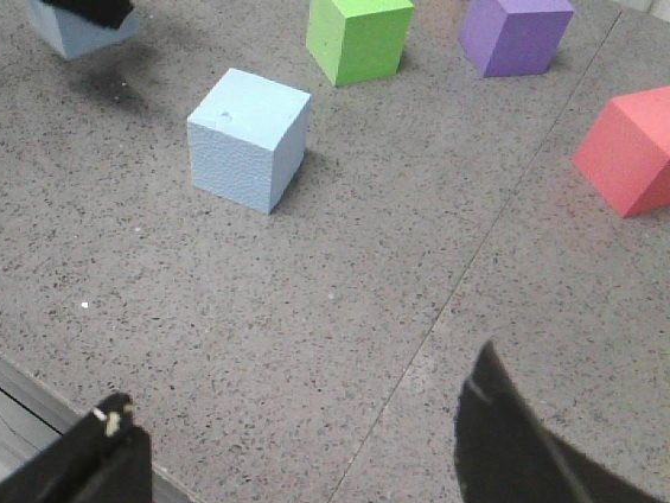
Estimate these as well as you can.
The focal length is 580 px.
gripper pushed 9 inches where it points... still short of the green cube? -> Yes.
Looking at the wrist feed, should the fingers be moved up or down to point at the green cube? Use a full sentence. -> To line up on the green cube, the camera view shows the gripper should go up.
Can you confirm the green cube lies to the right of the end effector? -> Yes.
